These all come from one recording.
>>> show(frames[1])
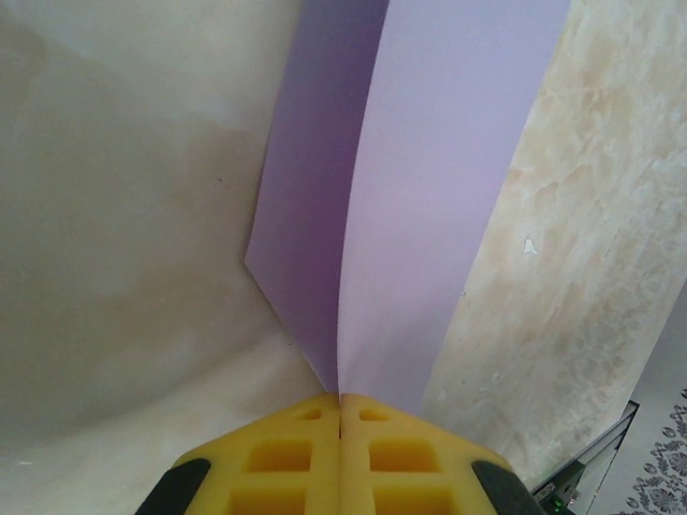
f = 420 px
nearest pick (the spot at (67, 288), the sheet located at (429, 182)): The spot at (67, 288).
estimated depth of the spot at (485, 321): 7.6 in.
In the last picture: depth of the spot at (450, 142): 5.0 in.
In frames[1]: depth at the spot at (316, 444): 2.7 in.
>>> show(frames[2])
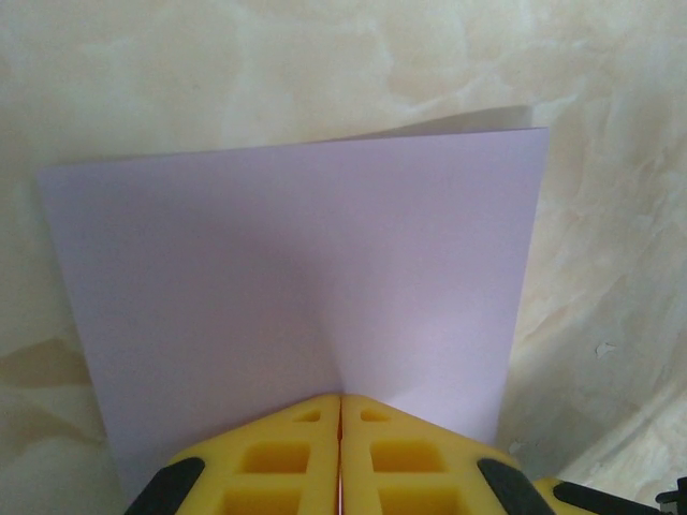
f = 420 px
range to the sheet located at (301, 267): 3.1 in.
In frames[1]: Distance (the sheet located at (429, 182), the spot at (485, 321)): 3.6 in.
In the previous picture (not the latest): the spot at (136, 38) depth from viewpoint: 2.8 in.
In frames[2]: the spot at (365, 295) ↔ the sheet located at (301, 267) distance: 0.7 in.
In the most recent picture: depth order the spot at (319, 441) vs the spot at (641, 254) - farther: The spot at (641, 254).
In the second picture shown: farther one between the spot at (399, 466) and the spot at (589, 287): The spot at (589, 287).
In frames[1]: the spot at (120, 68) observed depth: 2.8 in.
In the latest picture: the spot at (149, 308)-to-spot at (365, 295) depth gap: 0.9 in.
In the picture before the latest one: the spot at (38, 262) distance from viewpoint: 2.9 in.
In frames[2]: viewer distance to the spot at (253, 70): 2.5 in.
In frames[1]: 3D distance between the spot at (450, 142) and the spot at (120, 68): 3.5 in.
